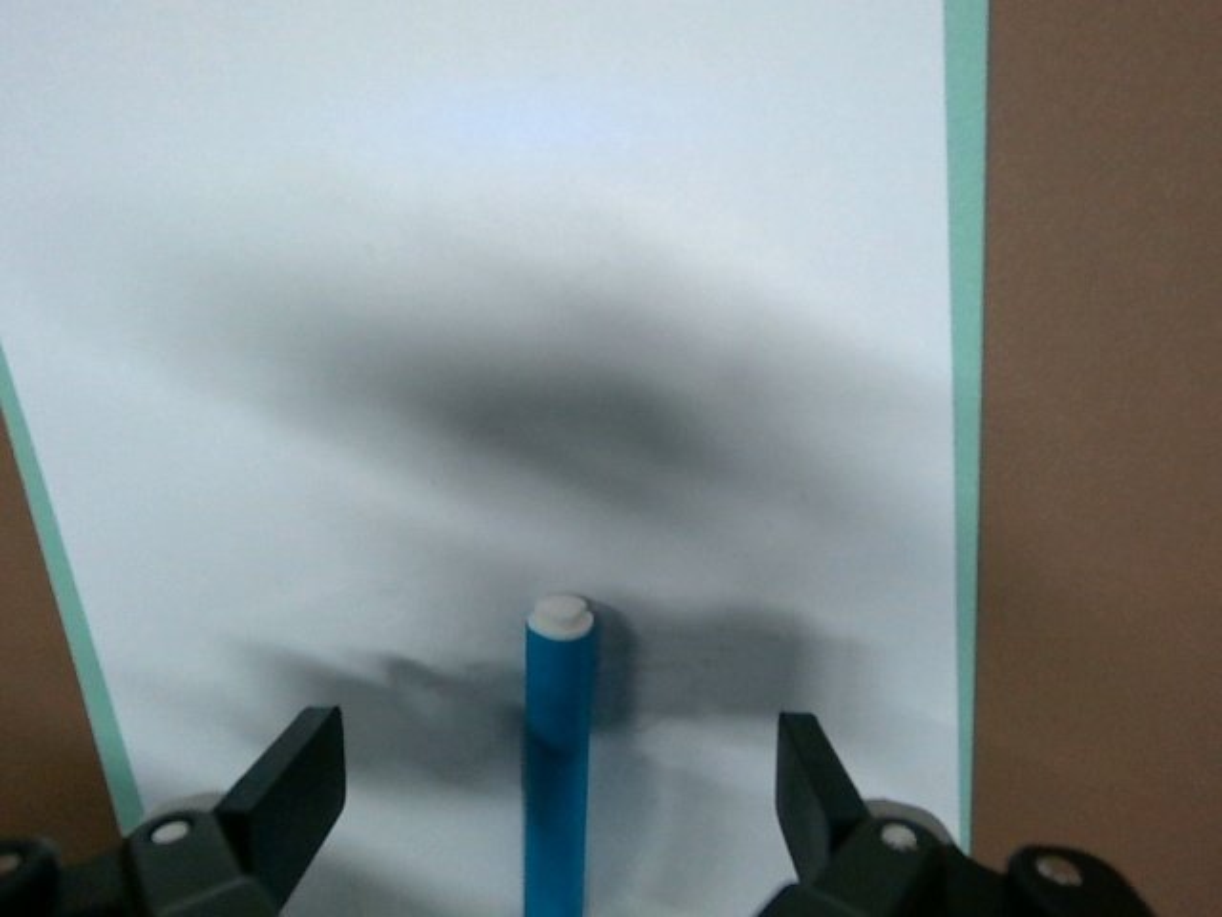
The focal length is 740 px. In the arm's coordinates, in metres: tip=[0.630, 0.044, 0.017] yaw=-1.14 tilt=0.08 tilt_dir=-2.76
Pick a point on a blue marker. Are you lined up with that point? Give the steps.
Blue marker: at (562, 639)
Going straight down, the gripper lands at: (569, 711)
Offset right in the image ≈ -0.001 m
Offset up in the image ≈ 0.018 m
Image right, in the arm's axes = (cos(yaw), sin(yaw)) = (cos(-1.14), sin(-1.14)) = (0.418, -0.909)
Image up, in the arm's axes = (-sin(yaw), cos(yaw)) = (0.909, 0.418)
Move = offset right × image right + offset up × image up = -0.001 × (0.418, -0.909) + 0.018 × (0.909, 0.418) = (0.016, 0.008) m
New position = tip + move = (0.630, 0.044) + (0.016, 0.008) = (0.646, 0.052) m
Length of the move = √(0.016² + 0.008²) = 0.018 m
Lined up (within 0.02 m)? 0.018 < 0.02, so yes
